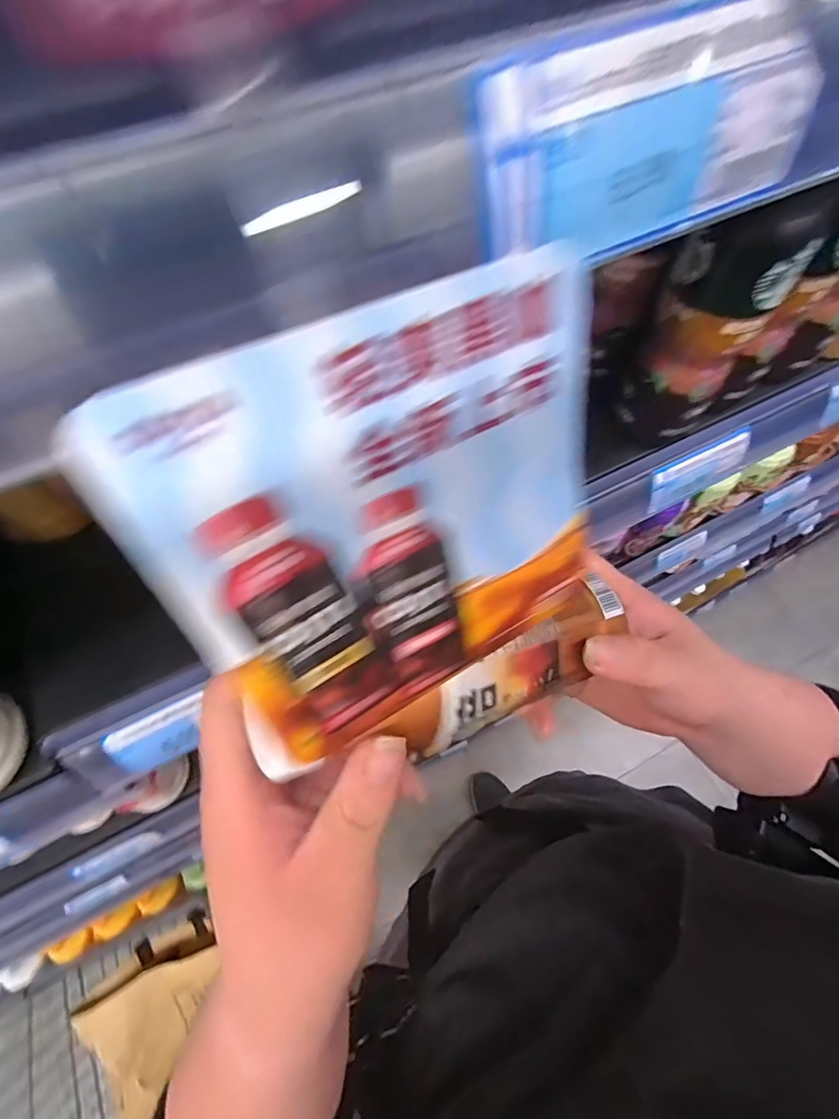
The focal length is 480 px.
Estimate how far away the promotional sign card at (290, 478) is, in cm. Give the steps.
Opposite edges: (142, 579), (590, 281)
True size ≈ 10.2 cm
Size in pixels = sqrt((590 - 142)^2 + (579 - 281)^2) = 538 px
Depth = focal length * true size / size in pixels = 480 * 10.2 / 538 = 9.1 cm
